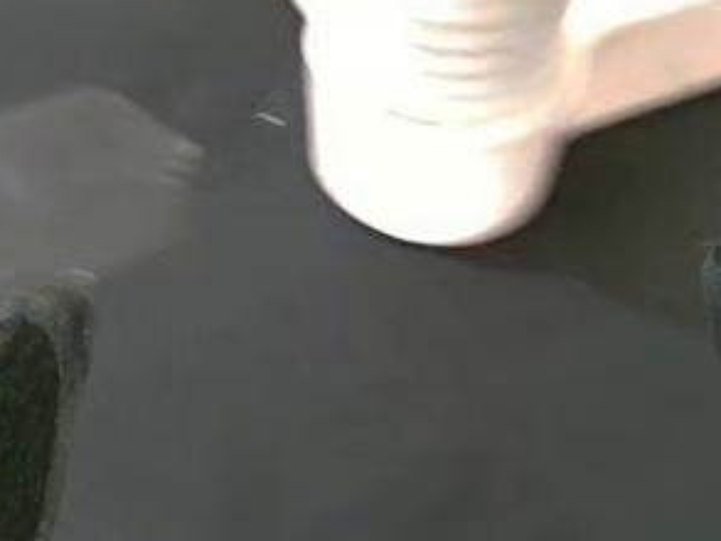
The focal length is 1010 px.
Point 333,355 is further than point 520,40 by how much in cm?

3.0 cm

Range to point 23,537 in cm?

8.1 cm

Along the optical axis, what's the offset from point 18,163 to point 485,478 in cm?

-3.4 cm

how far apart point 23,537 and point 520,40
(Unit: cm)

13.0 cm

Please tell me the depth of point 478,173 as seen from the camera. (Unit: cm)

20.7 cm

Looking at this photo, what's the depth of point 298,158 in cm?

23.6 cm

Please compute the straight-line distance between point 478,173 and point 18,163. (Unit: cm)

10.7 cm

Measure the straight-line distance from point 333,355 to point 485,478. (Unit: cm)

3.9 cm

